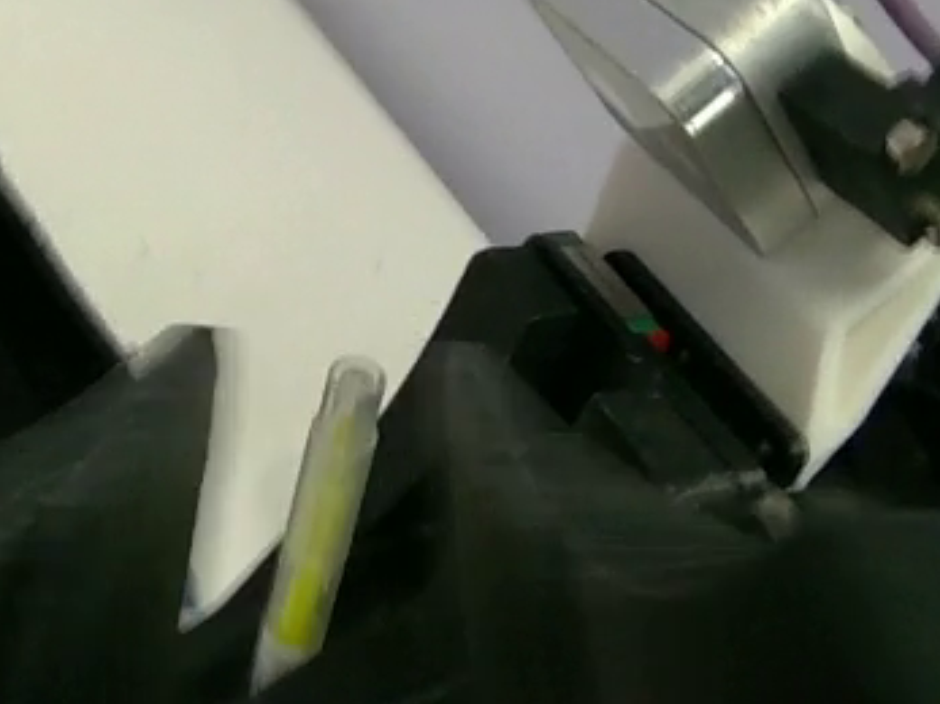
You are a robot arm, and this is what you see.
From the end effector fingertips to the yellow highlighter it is 48 mm.
